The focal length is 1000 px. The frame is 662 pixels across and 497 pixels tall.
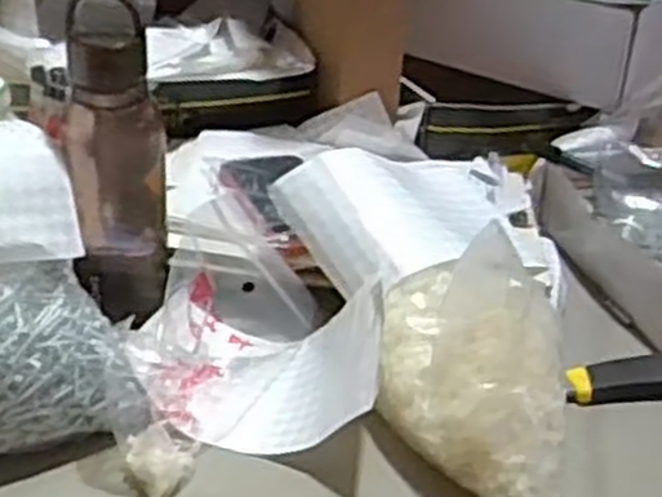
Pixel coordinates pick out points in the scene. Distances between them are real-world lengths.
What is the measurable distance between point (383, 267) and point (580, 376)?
0.159m

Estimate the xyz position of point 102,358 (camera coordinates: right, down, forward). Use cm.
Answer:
(-14.1, 6.8, 62.0)

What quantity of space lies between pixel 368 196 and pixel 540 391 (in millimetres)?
207

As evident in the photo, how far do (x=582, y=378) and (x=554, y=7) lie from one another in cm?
38.8

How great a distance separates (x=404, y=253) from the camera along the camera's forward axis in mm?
693

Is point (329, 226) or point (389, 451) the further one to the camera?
point (329, 226)

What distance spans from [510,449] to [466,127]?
1.401ft

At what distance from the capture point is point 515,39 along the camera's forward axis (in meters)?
0.937

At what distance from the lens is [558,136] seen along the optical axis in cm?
94.8

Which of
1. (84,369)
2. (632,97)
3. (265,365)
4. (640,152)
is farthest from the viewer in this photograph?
(632,97)

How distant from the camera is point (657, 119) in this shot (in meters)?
0.962

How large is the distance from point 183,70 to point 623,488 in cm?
55.9

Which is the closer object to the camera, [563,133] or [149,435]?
[149,435]

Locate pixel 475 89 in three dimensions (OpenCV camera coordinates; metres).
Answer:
(0.135, -0.149, 0.931)

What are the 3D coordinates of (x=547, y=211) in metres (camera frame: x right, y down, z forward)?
(0.197, -0.034, 0.901)

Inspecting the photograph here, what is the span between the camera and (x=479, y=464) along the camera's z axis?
581mm

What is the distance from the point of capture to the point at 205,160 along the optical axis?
899mm

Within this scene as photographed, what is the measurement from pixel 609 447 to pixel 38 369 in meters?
0.368

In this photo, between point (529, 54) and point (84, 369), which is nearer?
point (84, 369)

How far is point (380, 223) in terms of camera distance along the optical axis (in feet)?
2.334

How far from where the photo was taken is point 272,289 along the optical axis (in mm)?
706

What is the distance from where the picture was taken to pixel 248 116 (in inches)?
37.21

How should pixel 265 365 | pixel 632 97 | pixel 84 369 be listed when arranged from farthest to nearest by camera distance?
pixel 632 97
pixel 265 365
pixel 84 369
